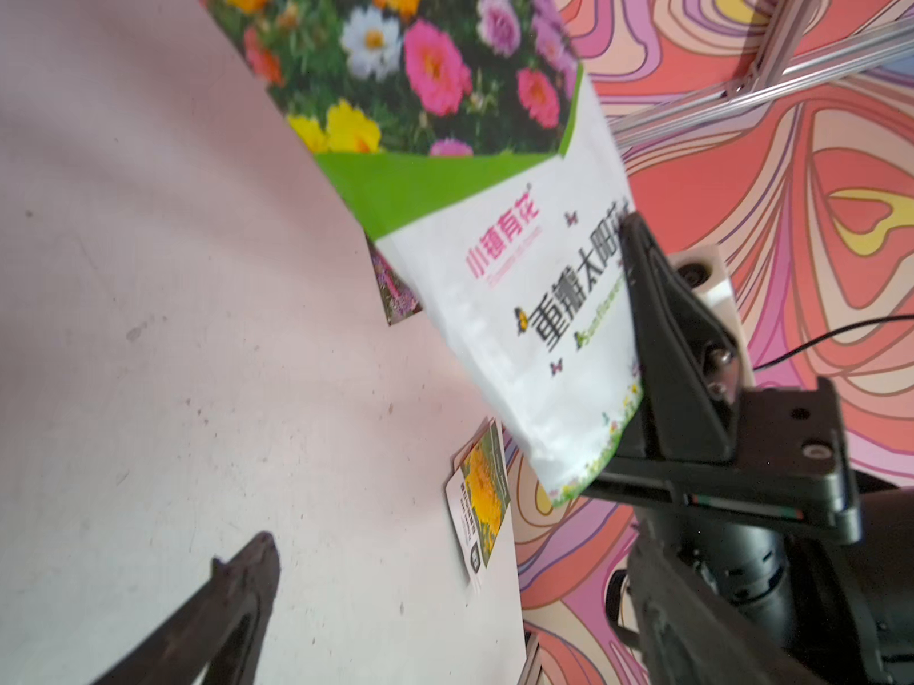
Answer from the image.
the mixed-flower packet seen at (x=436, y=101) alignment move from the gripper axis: Left: 0.2 centimeters, then up: 9.3 centimeters
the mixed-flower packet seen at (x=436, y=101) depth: 8.2 centimeters
